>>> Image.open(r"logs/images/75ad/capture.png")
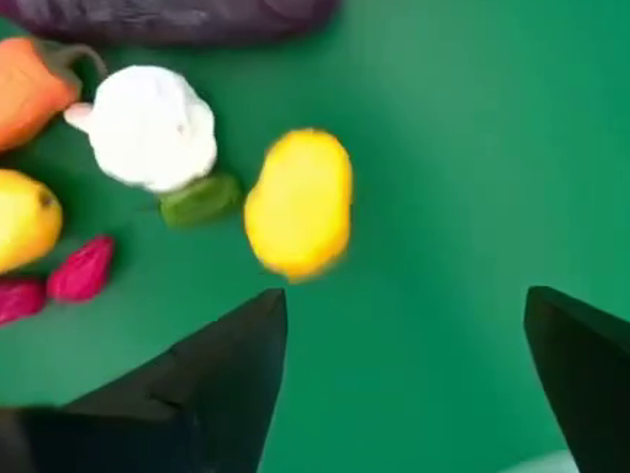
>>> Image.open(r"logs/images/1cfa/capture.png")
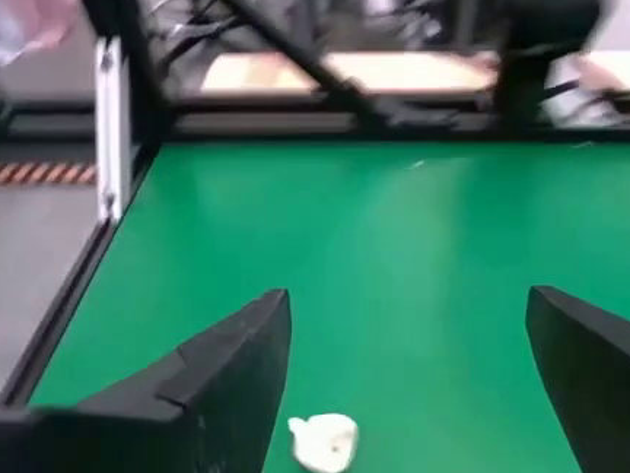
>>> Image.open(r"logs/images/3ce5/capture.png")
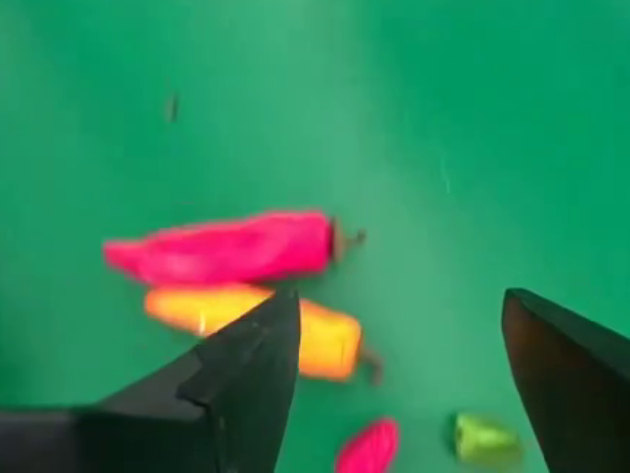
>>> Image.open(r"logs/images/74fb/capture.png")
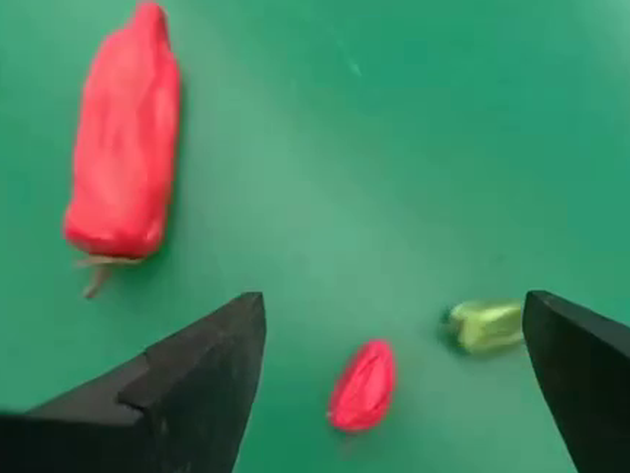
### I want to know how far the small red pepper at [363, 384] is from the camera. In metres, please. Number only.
0.210

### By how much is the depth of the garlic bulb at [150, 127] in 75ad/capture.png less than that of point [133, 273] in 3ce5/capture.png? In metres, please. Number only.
0.075

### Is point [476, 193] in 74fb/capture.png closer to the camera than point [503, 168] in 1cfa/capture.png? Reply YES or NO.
YES.

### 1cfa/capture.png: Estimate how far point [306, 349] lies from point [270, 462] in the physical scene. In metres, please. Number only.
0.075

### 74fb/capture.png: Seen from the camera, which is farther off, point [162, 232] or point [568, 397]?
point [162, 232]

